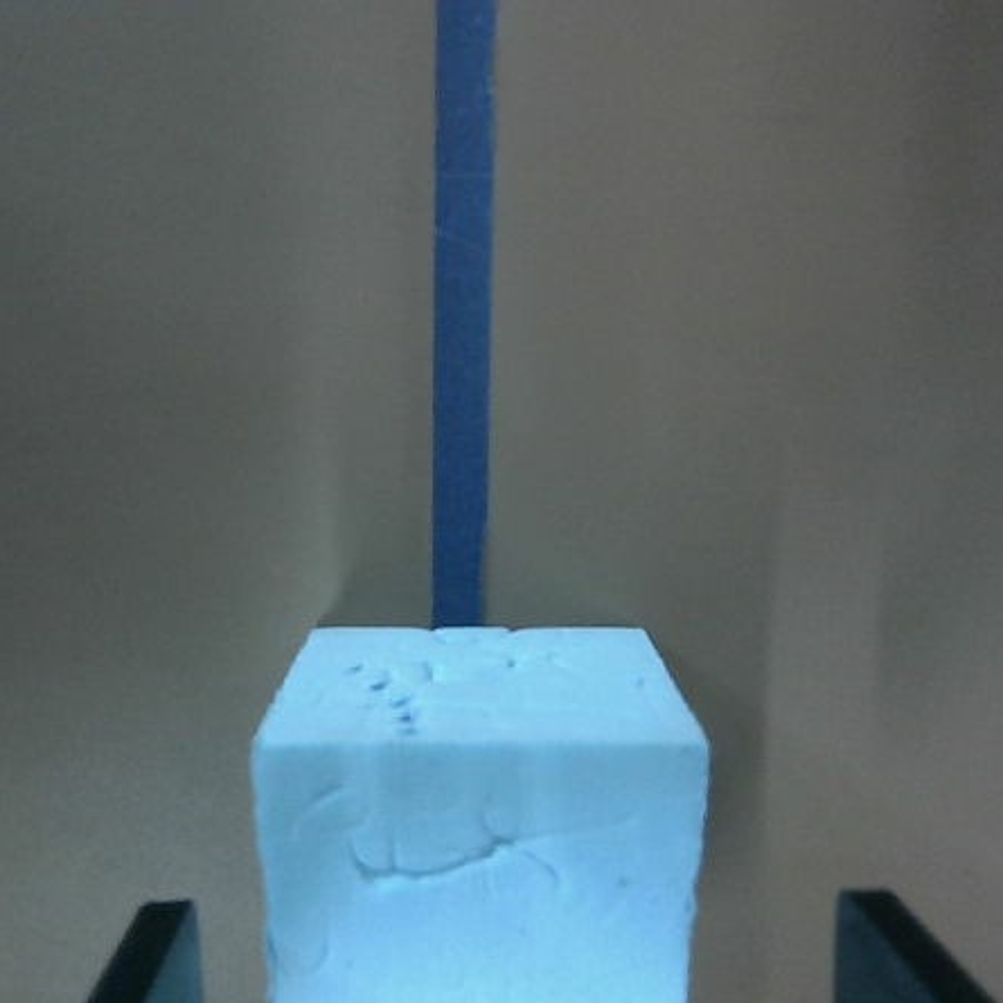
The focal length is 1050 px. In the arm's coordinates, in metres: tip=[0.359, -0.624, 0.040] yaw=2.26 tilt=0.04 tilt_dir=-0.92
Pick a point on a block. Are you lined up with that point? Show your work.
Block: at (481, 799)
Spot straight below the gripper: (510, 918)
Error right in the image ≈ -0.005 m
Error up in the image ≈ 0.026 m
Image right, in the arm's axes = (cos(yaw), sin(yaw)) = (cos(2.26), sin(2.26)) = (-0.636, 0.772)
Image up, in the arm's axes = (-sin(yaw), cos(yaw)) = (-0.772, -0.636)
Move = error right × image right + error up × image up = -0.005 × (-0.636, 0.772) + 0.026 × (-0.772, -0.636) = (-0.017, -0.020) m
Goal = tip + move = (0.359, -0.624) + (-0.017, -0.020) = (0.342, -0.644) m
Distance to move = √((-0.017)² + (-0.020)²) = 0.026 m
Lined up (within 0.02 m)? 0.026 ≥ 0.02, so no
